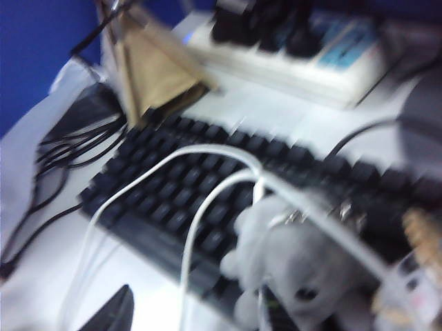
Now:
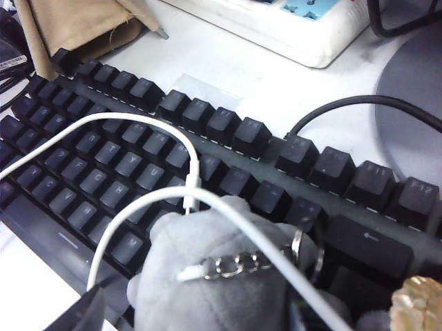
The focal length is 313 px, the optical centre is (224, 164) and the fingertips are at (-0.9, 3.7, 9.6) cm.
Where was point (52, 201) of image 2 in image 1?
[153, 213]
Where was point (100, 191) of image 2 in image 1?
[189, 203]
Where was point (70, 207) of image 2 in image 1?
[167, 217]
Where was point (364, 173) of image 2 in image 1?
[387, 177]
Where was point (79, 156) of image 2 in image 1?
[171, 181]
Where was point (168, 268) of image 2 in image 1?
[260, 223]
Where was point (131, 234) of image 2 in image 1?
[214, 232]
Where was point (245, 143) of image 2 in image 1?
[295, 162]
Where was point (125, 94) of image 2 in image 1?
[201, 136]
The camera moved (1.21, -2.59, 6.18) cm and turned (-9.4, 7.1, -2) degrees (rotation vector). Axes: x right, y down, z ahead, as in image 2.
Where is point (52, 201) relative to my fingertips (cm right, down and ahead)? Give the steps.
Same point in image 1: (153, 213)
Lens distortion: small
Without the rotation = (153, 213) rotated by (9.4, -7.1, 2) degrees = (111, 159)
Disparity in x = 111 - 52 = 59 px
Pixels from centre = 111 - 224 = -113 px
Depth = (focal length * move right - pixels from centre * move ahead) / disparity = (313 * 1.21 - (-113) * 6.18) / 59 = (378.73 - (-698.34)) / 59 = 1077.07 / 59 = 18.3 cm
Right of the camera = (x - centre x) * depth / focal length = (52 - 224) * 18.3 / 313 = -10.1 cm
Down from the camera = (y - centre y) * depth / focal length = (201 - 164) * 18.3 / 313 = 2.2 cm
Offset = (right, down, depth) - fingertips = (-10.1, 2.2, 18.3) - (-0.9, 3.7, 9.6) = (-9.2, -1.5, 8.7) cm
Between the fingers? no
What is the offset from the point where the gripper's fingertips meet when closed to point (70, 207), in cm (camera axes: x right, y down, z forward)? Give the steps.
Same point in image 1: (167, 217)
Lens distortion: small
Without the rotation = (167, 217) rotated by (9.4, -7.1, 2) degrees = (126, 163)
Disparity in x = 126 - 70 = 56 px
Pixels from centre = 126 - 224 = -98 px
Depth = (focal length * move right - pixels from centre * move ahead) / disparity = (313 * 1.21 - (-98) * 6.18) / 56 = (378.73 - (-605.64)) / 56 = 984.37 / 56 = 17.6 cm
Right of the camera = (x - centre x) * depth / focal length = (70 - 224) * 17.6 / 313 = -8.7 cm
Down from the camera = (y - centre y) * depth / focal length = (207 - 164) * 17.6 / 313 = 2.4 cm
Offset = (right, down, depth) - fingertips = (-8.7, 2.4, 17.6) - (-0.9, 3.7, 9.6) = (-7.8, -1.3, 8.0) cm
Between the fingers? no
